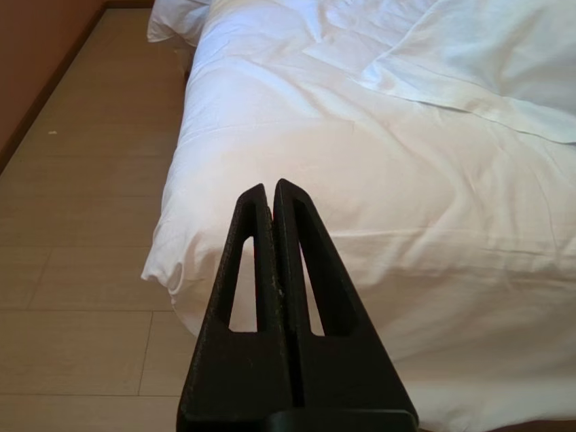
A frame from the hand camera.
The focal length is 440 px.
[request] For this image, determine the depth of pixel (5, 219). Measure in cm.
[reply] 116.1 centimeters.
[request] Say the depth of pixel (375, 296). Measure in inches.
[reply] 18.0 inches.
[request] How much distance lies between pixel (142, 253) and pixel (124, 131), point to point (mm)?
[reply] 585 millimeters.
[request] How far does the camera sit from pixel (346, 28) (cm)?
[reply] 71.8 centimeters.
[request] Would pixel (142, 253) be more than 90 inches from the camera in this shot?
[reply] No.
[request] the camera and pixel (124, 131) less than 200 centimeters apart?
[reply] Yes.
